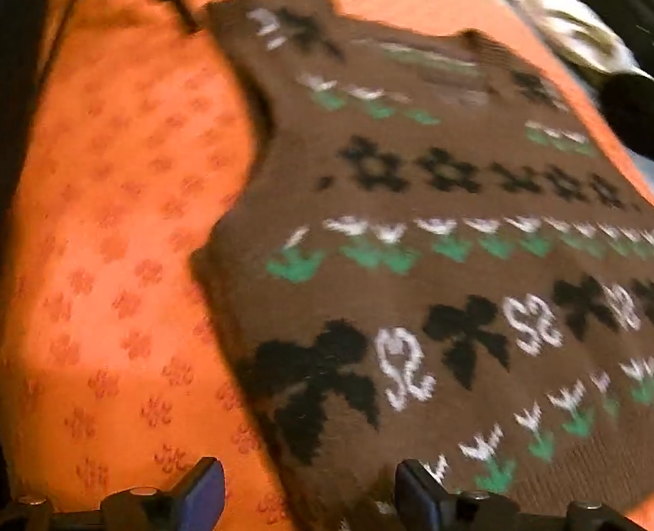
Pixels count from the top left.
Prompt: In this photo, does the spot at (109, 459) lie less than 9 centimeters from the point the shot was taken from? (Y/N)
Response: N

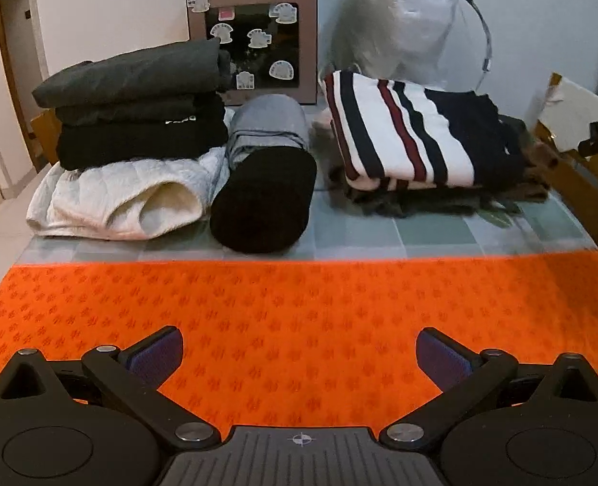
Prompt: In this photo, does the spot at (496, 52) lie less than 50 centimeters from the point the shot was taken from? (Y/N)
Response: N

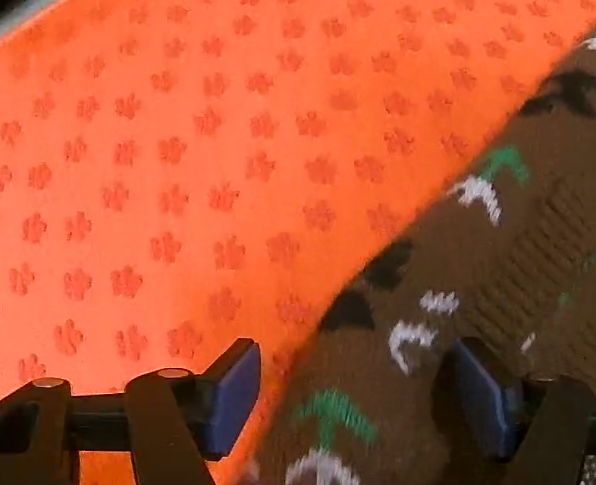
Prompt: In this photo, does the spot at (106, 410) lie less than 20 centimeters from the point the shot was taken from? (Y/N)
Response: Y

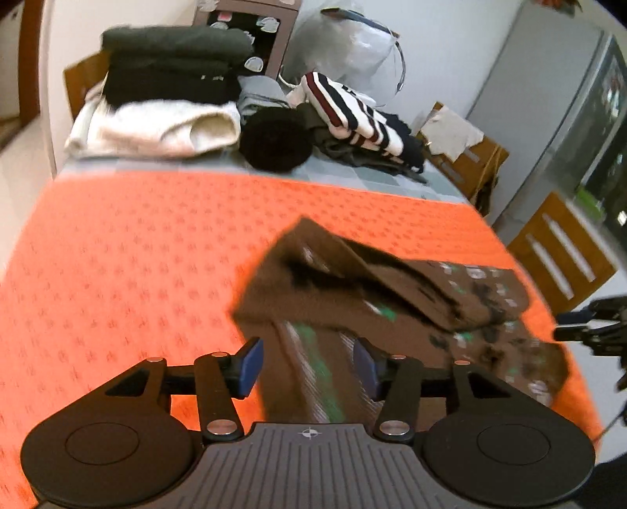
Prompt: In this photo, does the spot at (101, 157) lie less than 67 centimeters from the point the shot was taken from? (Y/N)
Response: Y

